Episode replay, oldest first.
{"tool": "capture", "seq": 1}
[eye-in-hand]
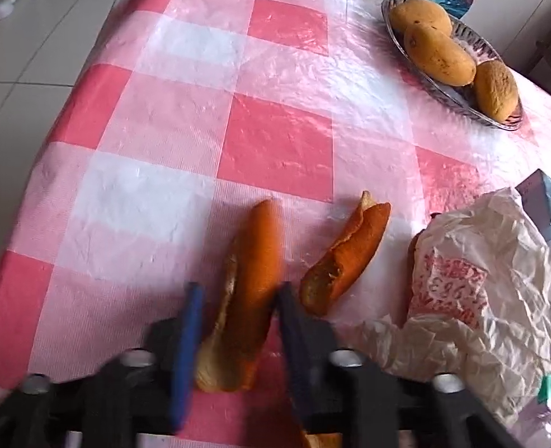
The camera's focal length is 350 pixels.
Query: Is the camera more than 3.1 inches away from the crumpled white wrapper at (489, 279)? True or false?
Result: True.
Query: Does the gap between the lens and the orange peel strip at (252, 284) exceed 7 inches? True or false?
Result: False.
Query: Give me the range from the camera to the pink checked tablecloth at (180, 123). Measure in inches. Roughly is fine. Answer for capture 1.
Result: 6
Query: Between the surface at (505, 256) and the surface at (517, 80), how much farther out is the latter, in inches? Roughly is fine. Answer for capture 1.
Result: 7
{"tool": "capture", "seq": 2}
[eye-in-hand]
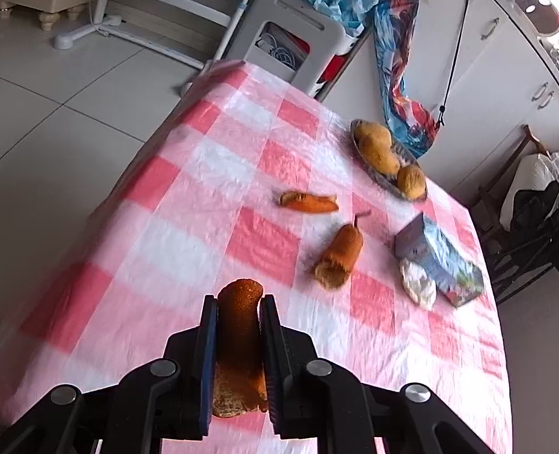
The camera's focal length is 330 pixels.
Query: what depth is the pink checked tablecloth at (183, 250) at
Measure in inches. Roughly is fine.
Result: 8
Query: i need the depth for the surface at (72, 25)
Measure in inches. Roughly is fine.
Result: 39
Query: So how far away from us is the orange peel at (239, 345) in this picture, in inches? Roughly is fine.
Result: 4
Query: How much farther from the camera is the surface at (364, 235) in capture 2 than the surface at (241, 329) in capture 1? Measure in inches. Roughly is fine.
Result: 8
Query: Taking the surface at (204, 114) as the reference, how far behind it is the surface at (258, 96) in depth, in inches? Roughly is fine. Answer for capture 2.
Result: 3
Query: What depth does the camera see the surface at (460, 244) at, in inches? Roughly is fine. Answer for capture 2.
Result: 18
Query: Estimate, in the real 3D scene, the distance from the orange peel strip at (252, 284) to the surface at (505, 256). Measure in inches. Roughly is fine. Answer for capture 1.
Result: 4
